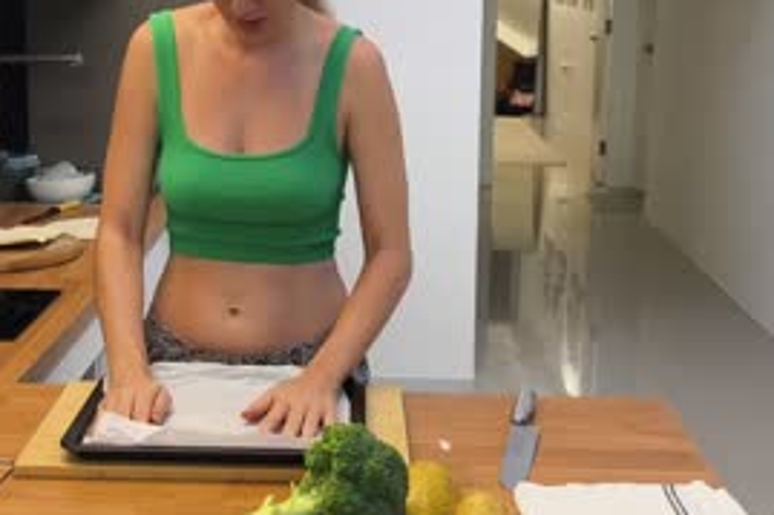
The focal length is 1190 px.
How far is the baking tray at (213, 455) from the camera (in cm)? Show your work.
Edges: (71, 421), (365, 421)
Physical size across the line of sight ≈ 29.9 cm
Size in the image = 365 - 71 = 294 px
Depth = focal length · physical size / size in the image = 1190 · 29.9 / 294 = 121.0 cm
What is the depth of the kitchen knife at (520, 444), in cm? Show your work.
Edges: (531, 388), (509, 489)
Physical size across the line of sight ≈ 11.3 cm
Size in the image = √((531 - 509)² + (489 - 388)²) = 103 px
Depth = focal length · physical size / size in the image = 1190 · 11.3 / 103 = 130.6 cm
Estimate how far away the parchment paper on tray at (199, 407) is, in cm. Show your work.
Edges: (87, 432), (315, 437)
Physical size across the line of sight ≈ 24.6 cm
Size in the image = √((315 - 87)² + (437 - 432)²) = 228 px
Depth = focal length · physical size / size in the image = 1190 · 24.6 / 228 = 128.4 cm
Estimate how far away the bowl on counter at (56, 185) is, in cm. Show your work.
Edges: (26, 188), (96, 177)
Physical size across the line of sight ≈ 17.8 cm
Size in the image = √((96 - 26)² + (188 - 177)²) = 71 px
Depth = focal length · physical size / size in the image = 1190 · 17.8 / 71 = 298.3 cm
